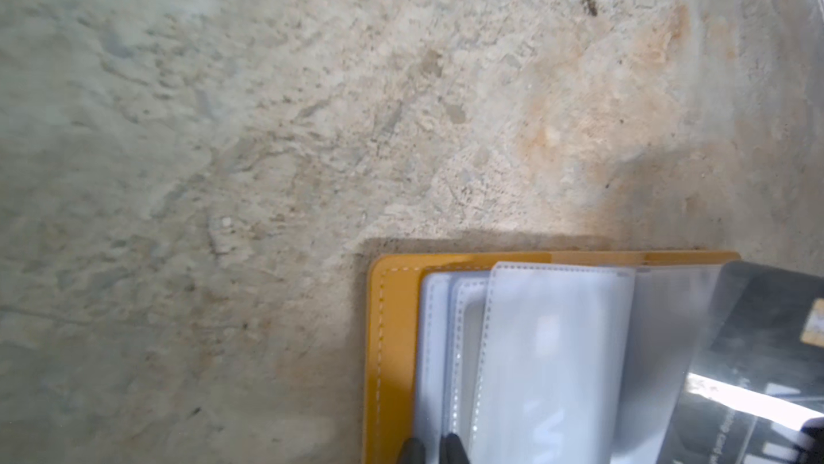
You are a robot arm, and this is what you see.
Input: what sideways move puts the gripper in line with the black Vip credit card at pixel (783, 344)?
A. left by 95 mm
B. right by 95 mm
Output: B.
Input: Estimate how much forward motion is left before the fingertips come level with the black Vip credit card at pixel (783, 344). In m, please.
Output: 0.017 m
